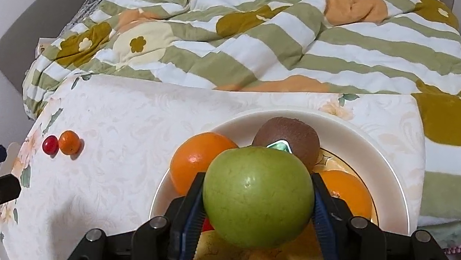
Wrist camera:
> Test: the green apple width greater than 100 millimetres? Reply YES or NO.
NO
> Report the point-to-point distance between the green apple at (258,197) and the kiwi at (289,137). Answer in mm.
80 millimetres
